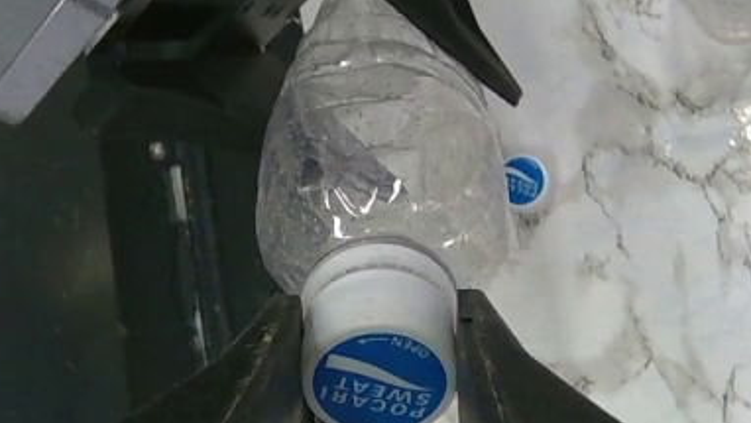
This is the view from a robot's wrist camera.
How far from the tips of my gripper is the blue-topped cap at [380, 384] in inches? Answer in JSON.
=> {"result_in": 0.9}
